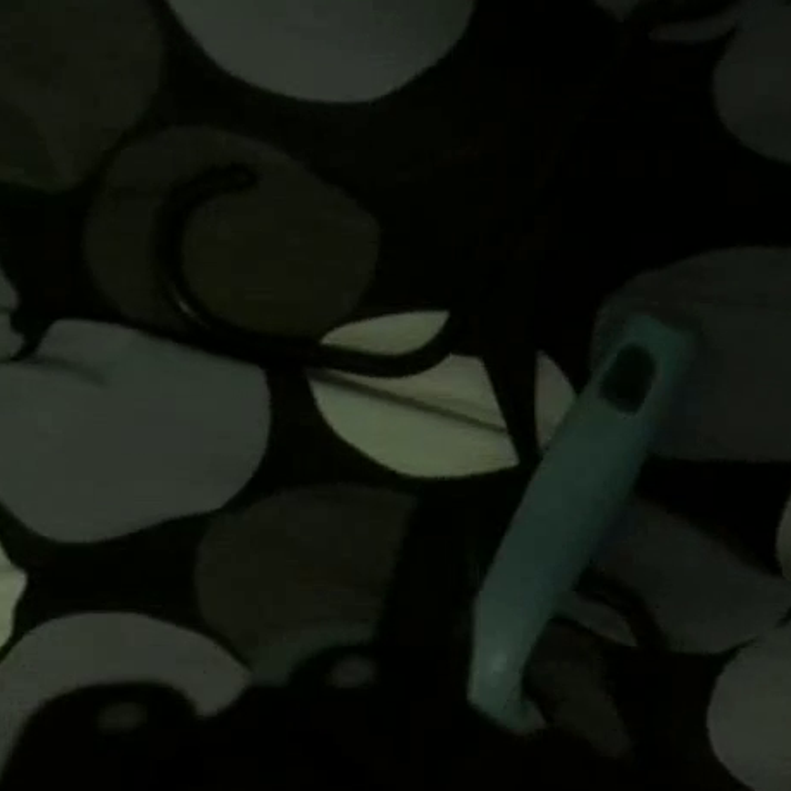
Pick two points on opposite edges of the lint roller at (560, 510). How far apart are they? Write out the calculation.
Physical span ~ 2.8 cm
Endpoints: (524, 494), (611, 533)
Span in pixels = sqrt((611 - 524)**2 + (533 - 494)**2) = 95 px
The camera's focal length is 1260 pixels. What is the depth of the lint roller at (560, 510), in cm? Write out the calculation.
Depth = focal length * physical span / span in pixels = 1260 * 2.8 / 95 = 37.1 cm
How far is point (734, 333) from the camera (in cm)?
37.8
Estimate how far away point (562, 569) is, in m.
0.366
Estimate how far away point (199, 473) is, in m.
0.379
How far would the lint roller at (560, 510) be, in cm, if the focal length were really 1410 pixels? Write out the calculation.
Depth = focal length * physical span / span in pixels = 1410 * 2.8 / 95 = 41.6 cm
